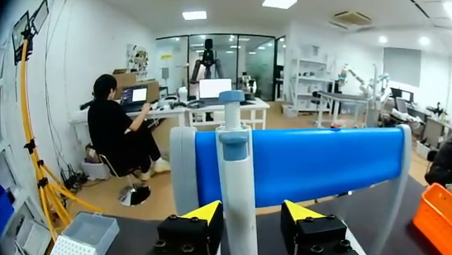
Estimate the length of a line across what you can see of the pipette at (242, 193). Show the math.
True size ≈ 2.4 cm
Endpoints: (221, 195), (255, 193)
Apparent size = √((255 - 221)² + (195 - 193)²) = 34 px
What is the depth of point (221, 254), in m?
0.28
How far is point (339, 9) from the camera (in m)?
2.55
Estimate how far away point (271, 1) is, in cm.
270.5
